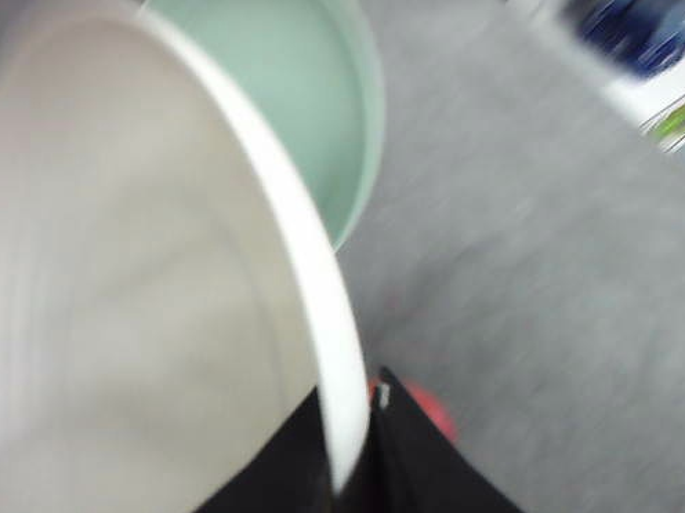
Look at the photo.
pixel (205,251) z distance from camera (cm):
16.0
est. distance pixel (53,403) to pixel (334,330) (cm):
14.6
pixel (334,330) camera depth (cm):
9.9
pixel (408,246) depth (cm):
51.8
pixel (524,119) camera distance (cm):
68.7
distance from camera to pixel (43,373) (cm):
21.2
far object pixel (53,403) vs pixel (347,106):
pixel (347,106)
